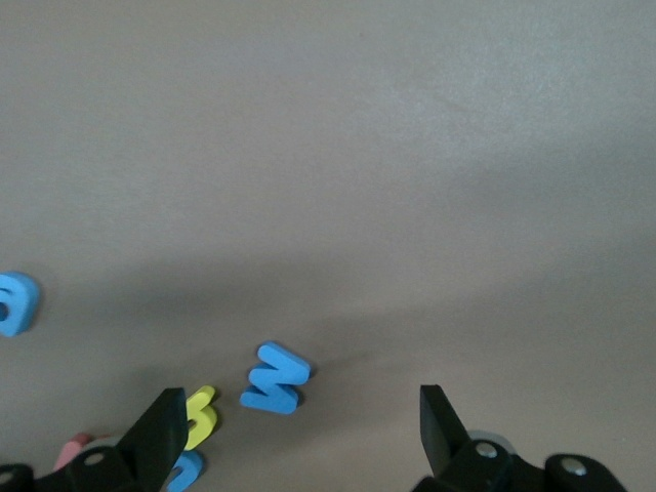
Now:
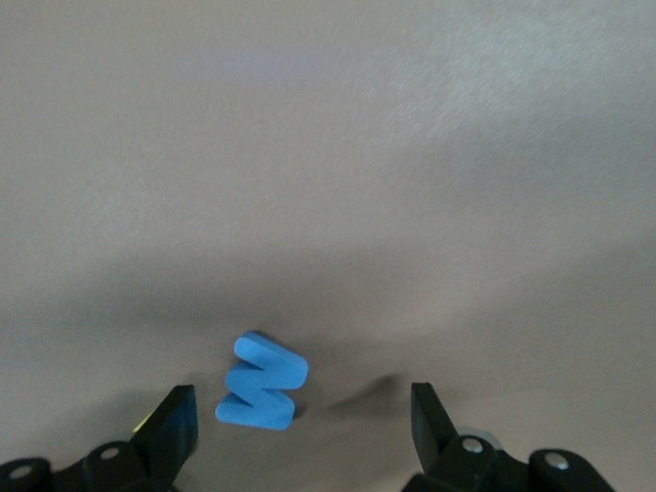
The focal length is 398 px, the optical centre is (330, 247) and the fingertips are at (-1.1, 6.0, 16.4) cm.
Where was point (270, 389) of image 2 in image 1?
[281, 384]
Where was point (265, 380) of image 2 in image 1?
[279, 377]
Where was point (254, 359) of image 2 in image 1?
[271, 361]
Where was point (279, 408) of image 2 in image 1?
[287, 398]
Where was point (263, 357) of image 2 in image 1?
[278, 360]
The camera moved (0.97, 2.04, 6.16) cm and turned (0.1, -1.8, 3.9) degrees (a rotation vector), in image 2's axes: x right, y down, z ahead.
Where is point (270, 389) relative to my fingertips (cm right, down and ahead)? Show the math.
Same point in image 1: (281, 384)
Lens distortion: small
Without the rotation = (281, 384) rotated by (-0.1, 1.8, -3.9) degrees = (303, 387)
Disparity in x = 303 − 270 = 33 px
Pixels from centre = 303 − 330 = -27 px
Depth = (focal length × move right − pixels from centre × move ahead) ÷ disparity = (398 × 0.97 − (-27) × 6.16) ÷ 33 = (386.06 − (-166.32)) ÷ 33 = 552.38 ÷ 33 = 16.7 cm
Right of the camera = (x − centre x) × depth ÷ focal length = (270 − 330) × 16.7 ÷ 398 = -2.5 cm
Down from the camera = (y − centre y) × depth ÷ focal length = (389 − 247) × 16.7 ÷ 398 = 6.0 cm
Offset = (right, down, depth) − fingertips = (-2.5, 6.0, 16.7) − (-1.1, 6.0, 16.4) = (-1.4, 0.0, 0.3) cm
Between the fingers? yes
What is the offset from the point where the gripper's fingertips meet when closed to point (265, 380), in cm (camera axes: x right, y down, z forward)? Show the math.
Same point in image 1: (279, 377)
Lens distortion: small
Without the rotation = (279, 377) rotated by (-0.1, 1.8, -3.9) degrees = (301, 380)
Disparity in x = 301 − 265 = 36 px
Pixels from centre = 301 − 330 = -29 px
Depth = (focal length × move right − pixels from centre × move ahead) ÷ disparity = (398 × 0.97 − (-29) × 6.16) ÷ 36 = (386.06 − (-178.64)) ÷ 36 = 564.7 ÷ 36 = 15.7 cm
Right of the camera = (x − centre x) × depth ÷ focal length = (265 − 330) × 15.7 ÷ 398 = -2.6 cm
Down from the camera = (y − centre y) × depth ÷ focal length = (380 − 247) × 15.7 ÷ 398 = 5.2 cm
Offset = (right, down, depth) − fingertips = (-2.6, 5.2, 15.7) − (-1.1, 6.0, 16.4) = (-1.5, -0.8, -0.7) cm
Between the fingers? yes
